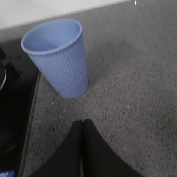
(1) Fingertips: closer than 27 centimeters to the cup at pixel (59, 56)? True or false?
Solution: true
